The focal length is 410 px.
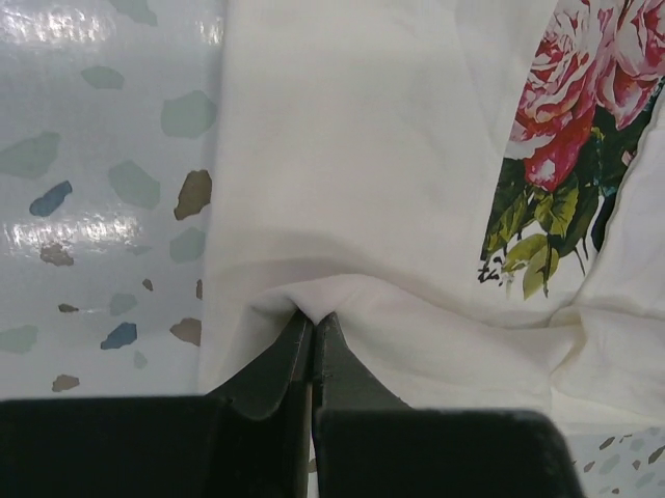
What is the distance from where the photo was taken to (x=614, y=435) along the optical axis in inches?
11.46

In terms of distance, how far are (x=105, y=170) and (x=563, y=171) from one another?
0.192 meters

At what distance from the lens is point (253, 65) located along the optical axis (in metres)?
0.136

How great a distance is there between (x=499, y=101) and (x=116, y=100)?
143 millimetres

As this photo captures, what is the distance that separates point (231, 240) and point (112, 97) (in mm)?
61

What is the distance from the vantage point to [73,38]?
4.72 inches

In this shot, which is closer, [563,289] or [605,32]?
[605,32]

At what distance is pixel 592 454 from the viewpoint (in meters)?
0.294

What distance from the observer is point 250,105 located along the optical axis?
0.461ft

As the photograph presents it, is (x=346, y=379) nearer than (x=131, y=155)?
Yes

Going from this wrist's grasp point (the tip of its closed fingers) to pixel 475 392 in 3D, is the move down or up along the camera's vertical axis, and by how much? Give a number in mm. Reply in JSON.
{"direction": "down", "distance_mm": 47}

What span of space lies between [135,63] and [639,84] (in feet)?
0.690

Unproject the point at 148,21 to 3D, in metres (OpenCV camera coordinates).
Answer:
(-0.059, -0.071, 0.123)

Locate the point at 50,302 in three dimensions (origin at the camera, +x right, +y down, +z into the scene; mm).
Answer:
(-106, 18, 146)

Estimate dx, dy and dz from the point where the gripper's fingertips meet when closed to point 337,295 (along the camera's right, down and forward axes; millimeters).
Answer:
(7, -8, 10)

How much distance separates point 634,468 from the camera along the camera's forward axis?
319 millimetres

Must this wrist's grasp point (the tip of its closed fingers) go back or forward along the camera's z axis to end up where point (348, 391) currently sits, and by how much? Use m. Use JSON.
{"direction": "back", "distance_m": 0.071}

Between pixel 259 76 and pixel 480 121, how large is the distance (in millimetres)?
91

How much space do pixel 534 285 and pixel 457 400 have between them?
0.072 m

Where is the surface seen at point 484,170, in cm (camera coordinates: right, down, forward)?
(6.3, -3.6, 17.6)

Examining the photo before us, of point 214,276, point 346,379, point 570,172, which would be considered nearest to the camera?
point 346,379

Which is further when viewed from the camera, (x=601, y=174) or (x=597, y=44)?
(x=601, y=174)

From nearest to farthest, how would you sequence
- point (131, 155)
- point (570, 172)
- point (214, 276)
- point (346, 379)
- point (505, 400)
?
point (346, 379) → point (131, 155) → point (214, 276) → point (570, 172) → point (505, 400)

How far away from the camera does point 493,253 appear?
7.65 inches

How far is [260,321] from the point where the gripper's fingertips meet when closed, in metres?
0.029

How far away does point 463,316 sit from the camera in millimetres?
204

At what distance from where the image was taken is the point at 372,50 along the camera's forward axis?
5.76 inches
